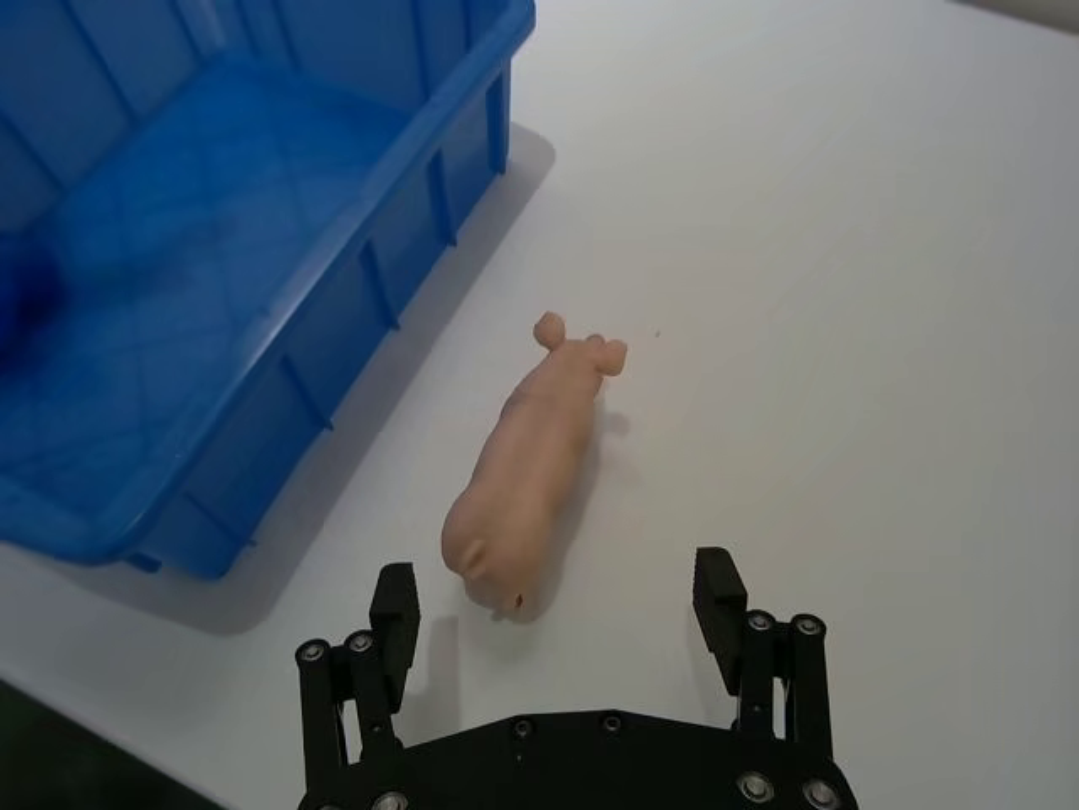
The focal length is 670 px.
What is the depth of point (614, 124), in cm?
32.1
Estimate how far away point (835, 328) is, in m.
0.270
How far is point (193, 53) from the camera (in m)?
0.312
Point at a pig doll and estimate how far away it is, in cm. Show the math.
Location: (499, 523)
Opposite edges: (484, 446), (574, 481)
Size in pixels = √((574 - 484)² + (481 - 446)²) = 97 px
Real size ≈ 2.8 cm
Depth = focal length · real size / size in pixels = 670 · 2.8 / 97 = 19.3 cm
